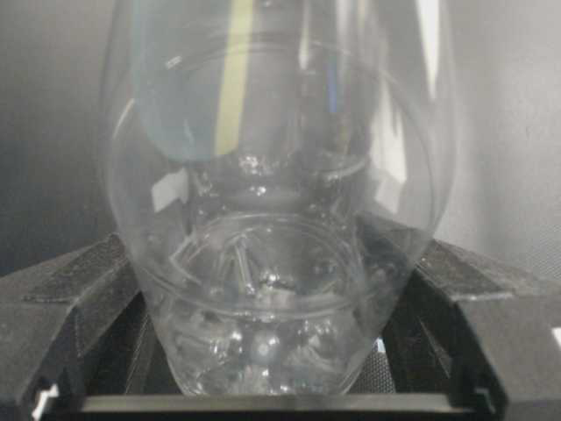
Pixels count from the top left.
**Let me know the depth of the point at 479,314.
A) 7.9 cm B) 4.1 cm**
A)

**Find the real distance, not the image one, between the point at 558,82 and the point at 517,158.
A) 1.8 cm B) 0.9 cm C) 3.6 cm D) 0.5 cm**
C)

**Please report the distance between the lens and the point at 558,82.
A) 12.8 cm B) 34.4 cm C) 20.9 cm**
C)

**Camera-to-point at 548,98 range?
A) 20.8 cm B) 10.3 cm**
A)

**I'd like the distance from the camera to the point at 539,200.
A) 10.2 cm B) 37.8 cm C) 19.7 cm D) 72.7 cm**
C)

